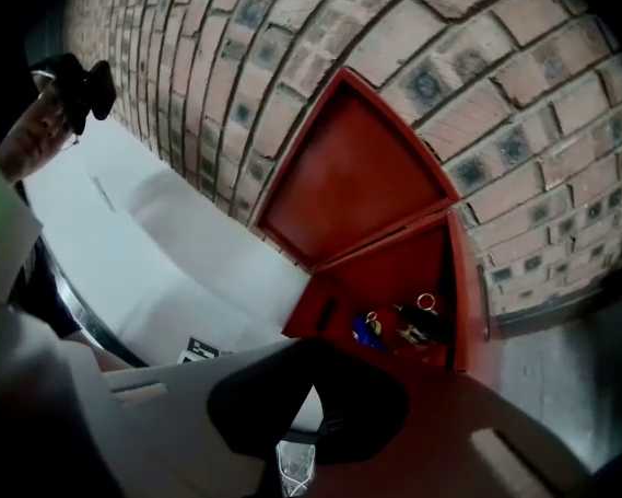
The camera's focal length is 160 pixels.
Depth-wise, the open red fire extinguisher box seen at (349, 195) or the spot at pixel (447, 136): which comes first?
the spot at pixel (447, 136)
From this vantage point, how far off is the spot at pixel (313, 293)? Round it.
40 cm
Out of the spot at pixel (236, 308) and the spot at pixel (336, 126), which one is the farther away?
the spot at pixel (236, 308)
How much distance separates the camera from the small black-and-white label seen at (197, 351)? Round it.
19 cm
Tell me the distance from the camera to the spot at pixel (429, 195). Round it.
18 cm
Depth reading at the spot at pixel (315, 184)? Round it.
26 cm
If I drew a straight line from the small black-and-white label seen at (197, 351) to the spot at pixel (315, 184), how long would it be? Round it.
32 cm
Along the viewing direction, how far away is the spot at pixel (364, 282)? Round it.
36 cm
